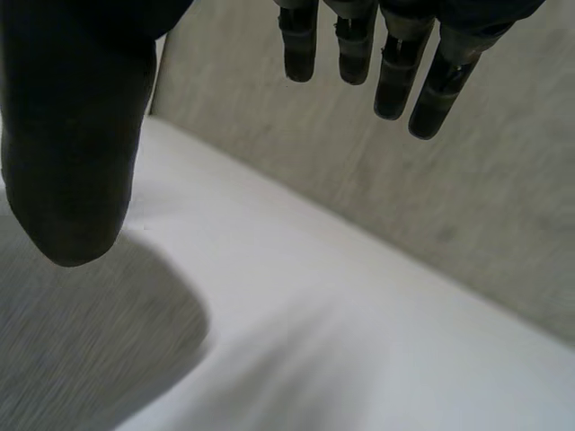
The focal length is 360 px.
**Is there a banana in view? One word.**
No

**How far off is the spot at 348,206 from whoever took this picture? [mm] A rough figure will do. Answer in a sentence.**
The depth is 735 mm.

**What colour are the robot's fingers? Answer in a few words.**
Black or very dark.

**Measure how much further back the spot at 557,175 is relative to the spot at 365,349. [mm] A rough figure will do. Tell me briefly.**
Around 142 mm, I think.

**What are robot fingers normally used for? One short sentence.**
They are used for gripping and handling objects.

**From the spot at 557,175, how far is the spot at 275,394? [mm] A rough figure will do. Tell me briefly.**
Approximately 526 mm.

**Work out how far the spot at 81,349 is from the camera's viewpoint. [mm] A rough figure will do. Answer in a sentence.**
The camera is 298 mm from the spot at 81,349.

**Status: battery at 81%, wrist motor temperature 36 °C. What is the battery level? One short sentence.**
The battery is at 81%.

